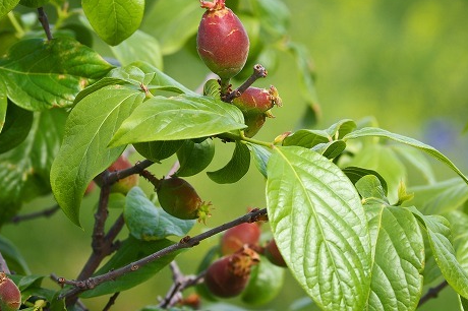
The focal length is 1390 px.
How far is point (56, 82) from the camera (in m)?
0.537
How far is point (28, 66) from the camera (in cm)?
54.1
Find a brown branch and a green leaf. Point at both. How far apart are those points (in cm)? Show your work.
Brown branch: at (158, 254), depth ≈ 50.0 cm
Green leaf: at (90, 143), depth ≈ 46.6 cm
Gap across the image ≈ 4.6 cm
Depth gap = 50.0 - 46.6 = 3.4 cm
Distance = √(gap across the image² + depth gap²) = √(4.6² + 3.4²) = 5.7 cm
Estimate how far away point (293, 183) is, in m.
0.445
